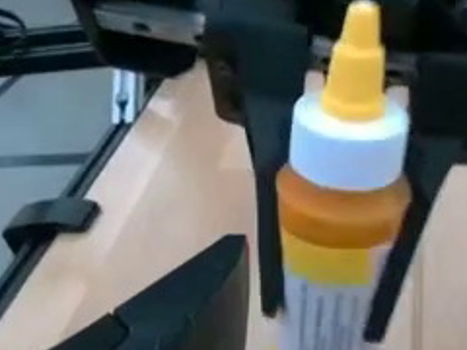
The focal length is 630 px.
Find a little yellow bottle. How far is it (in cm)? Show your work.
Pixel: (343, 193)
Edge pixels: (279, 211), (401, 218)
Span in the image = √((401 - 279)² + (218 - 211)²) = 122 px
Physical span ≈ 3.1 cm
Depth = focal length · physical span / span in the image = 630 · 3.1 / 122 = 16.0 cm
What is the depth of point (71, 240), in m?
0.398
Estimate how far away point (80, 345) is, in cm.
6.6
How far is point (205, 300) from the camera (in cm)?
7.8
